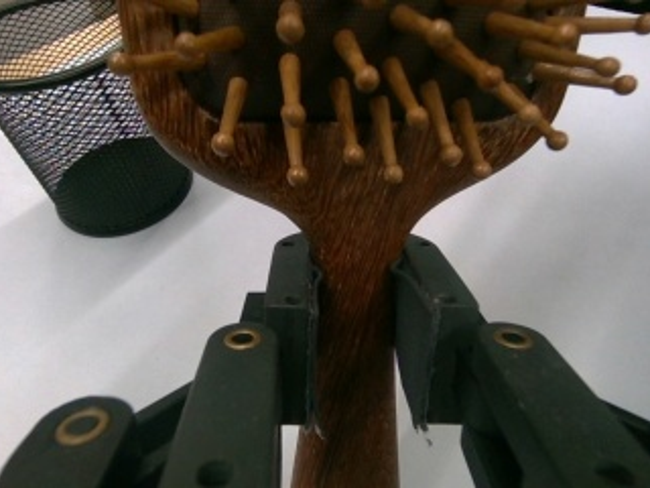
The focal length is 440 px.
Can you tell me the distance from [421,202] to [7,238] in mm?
255

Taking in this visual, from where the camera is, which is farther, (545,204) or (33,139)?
(545,204)

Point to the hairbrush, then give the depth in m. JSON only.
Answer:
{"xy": [354, 204], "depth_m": 0.084}

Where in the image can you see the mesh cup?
(70,123)

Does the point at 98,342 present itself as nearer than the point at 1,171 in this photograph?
Yes

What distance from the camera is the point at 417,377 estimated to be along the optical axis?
7.8 centimetres

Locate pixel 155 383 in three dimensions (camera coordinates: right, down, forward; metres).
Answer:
(-0.074, 0.061, 0.189)

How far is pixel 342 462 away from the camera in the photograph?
84 mm

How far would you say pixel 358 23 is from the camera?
0.233ft

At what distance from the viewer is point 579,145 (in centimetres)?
27.7

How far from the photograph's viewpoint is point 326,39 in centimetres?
7.2

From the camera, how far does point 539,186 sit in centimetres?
25.6

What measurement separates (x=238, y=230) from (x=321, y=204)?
166 mm

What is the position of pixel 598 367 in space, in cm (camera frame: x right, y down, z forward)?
(11.5, 5.2, 18.9)

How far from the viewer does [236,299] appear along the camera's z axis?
8.46 inches

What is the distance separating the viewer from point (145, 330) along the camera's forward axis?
206 millimetres

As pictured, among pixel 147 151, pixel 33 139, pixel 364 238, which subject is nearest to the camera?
pixel 364 238

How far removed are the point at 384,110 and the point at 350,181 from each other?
1.4 centimetres

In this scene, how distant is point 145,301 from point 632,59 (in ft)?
1.24
